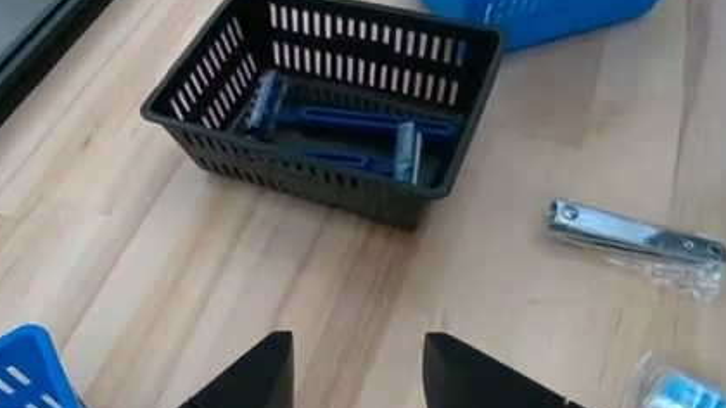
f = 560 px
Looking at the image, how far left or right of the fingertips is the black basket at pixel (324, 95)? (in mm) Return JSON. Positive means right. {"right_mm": -3}
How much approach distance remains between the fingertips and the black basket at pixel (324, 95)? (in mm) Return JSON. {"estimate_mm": 254}
